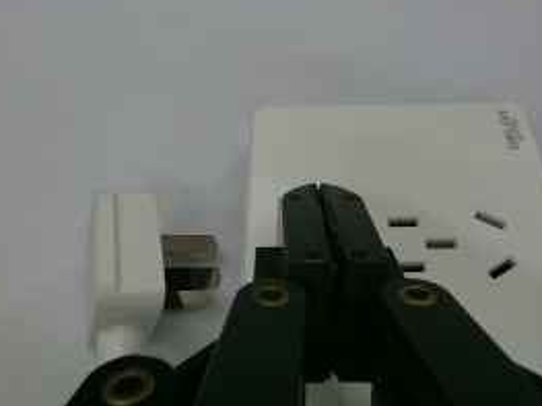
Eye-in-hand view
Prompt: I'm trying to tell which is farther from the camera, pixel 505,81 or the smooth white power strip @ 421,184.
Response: Pixel 505,81.

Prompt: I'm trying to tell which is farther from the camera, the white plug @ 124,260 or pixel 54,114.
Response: Pixel 54,114.

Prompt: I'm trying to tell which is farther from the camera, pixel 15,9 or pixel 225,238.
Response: Pixel 15,9.

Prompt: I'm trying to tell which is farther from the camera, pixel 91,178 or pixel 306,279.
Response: Pixel 91,178.

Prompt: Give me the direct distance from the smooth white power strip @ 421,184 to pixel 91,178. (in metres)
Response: 0.112 m.

